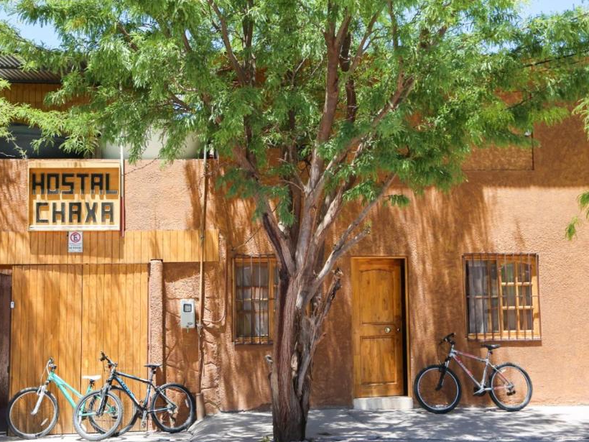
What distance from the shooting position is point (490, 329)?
11.1 m

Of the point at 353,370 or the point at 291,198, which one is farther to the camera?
the point at 353,370

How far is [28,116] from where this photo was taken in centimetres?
1021

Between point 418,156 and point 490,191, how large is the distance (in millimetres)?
3426

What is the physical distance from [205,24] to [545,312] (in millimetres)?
6753

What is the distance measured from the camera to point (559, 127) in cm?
1134

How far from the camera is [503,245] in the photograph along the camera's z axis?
1114 cm

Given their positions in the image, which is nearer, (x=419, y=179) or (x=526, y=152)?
(x=419, y=179)

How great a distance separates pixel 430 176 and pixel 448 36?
1553 mm

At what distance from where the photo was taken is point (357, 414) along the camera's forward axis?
10.4 m

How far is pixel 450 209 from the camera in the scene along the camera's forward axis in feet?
36.5

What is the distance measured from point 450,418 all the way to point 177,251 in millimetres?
4592

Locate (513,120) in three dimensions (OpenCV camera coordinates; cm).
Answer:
(245, -113, 806)

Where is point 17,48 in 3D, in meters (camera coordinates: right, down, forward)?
(-3.18, -1.98, 8.13)

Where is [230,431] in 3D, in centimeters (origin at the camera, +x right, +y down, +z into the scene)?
(-84, 278, 941)

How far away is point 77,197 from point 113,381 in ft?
9.15

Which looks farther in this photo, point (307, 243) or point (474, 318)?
point (474, 318)

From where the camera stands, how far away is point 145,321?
1051cm

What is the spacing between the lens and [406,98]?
799 cm

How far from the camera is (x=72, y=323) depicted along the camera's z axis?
34.1 ft

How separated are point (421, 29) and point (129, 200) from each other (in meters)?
5.12
